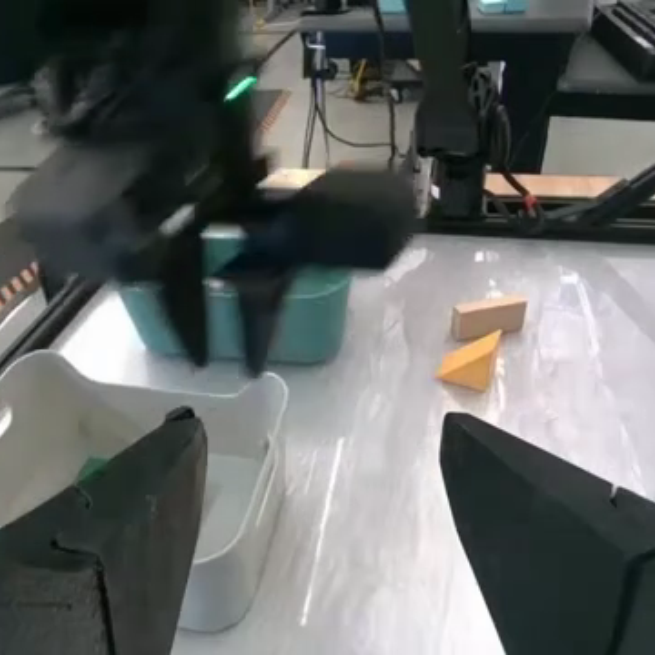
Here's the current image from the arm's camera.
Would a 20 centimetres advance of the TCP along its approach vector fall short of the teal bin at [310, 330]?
Yes

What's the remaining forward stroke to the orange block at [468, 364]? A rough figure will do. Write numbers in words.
Thirty-four centimetres

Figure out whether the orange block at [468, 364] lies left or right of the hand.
Right

